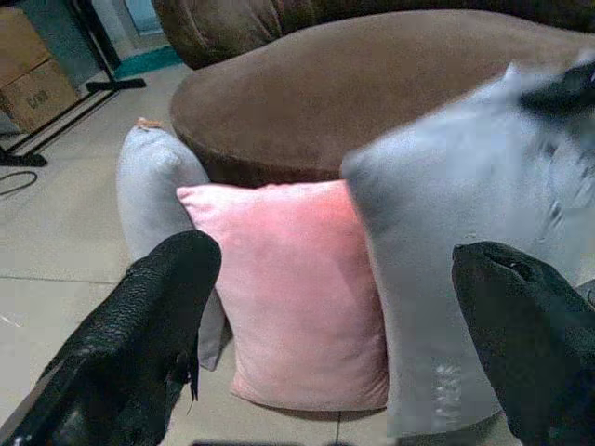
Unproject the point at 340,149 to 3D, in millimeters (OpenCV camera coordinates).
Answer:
(47, -90, 456)

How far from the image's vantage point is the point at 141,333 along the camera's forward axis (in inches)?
2.47

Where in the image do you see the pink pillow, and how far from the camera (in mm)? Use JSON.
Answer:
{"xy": [287, 280], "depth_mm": 458}

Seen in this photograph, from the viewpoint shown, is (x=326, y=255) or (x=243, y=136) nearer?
(x=326, y=255)

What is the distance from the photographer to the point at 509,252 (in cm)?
8.6

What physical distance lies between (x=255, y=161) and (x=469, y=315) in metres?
0.44

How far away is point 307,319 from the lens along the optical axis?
1.549 feet

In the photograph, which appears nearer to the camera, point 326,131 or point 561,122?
point 561,122

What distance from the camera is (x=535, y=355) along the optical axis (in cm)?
6.9

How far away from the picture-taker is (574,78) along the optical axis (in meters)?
0.29

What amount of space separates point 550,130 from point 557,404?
31.9 centimetres

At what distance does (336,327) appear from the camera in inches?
18.58

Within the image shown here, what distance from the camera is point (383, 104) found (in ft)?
1.52

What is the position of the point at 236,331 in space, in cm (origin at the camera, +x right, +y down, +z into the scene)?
(-9.6, 15.8, 55.3)

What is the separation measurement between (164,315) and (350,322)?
0.42 m

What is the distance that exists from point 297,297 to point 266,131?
0.22m

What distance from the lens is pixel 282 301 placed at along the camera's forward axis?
47.2 centimetres

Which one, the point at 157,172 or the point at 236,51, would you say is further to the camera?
the point at 236,51
